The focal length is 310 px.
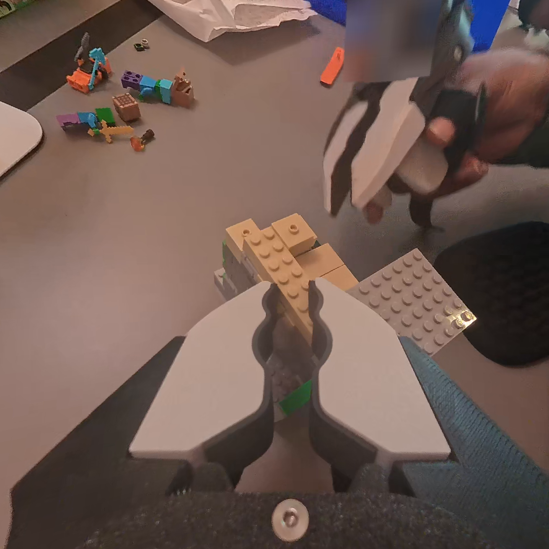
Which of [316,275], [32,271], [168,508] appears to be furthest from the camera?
[32,271]

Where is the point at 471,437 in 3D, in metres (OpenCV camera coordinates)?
(0.043, 0.035, 0.060)

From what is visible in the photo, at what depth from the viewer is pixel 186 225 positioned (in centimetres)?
27.1

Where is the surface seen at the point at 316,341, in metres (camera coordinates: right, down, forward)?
(0.015, 0.023, 0.102)

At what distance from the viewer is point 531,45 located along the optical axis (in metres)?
0.60

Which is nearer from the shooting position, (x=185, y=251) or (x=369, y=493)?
(x=369, y=493)

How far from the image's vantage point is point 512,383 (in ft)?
0.79

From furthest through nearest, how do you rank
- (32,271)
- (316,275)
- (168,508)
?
(32,271) → (316,275) → (168,508)

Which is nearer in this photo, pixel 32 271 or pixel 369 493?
pixel 369 493

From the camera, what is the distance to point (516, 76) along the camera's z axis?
0.639 ft

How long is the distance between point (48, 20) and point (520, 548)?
527 mm

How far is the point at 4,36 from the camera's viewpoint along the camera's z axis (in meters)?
0.35

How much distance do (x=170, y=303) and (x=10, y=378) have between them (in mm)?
102

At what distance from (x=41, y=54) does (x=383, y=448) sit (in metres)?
0.45

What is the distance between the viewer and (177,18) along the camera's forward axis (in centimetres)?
39.3

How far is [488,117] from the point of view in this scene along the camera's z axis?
0.20 meters

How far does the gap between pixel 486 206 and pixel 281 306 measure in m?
0.32

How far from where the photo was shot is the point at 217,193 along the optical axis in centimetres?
29.3

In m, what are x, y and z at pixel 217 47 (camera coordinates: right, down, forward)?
(-0.065, -0.264, 0.403)

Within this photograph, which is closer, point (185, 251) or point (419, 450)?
point (419, 450)

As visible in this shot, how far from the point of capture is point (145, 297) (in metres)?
0.23

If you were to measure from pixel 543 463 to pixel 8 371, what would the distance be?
0.38 m

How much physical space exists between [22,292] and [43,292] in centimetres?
1.2
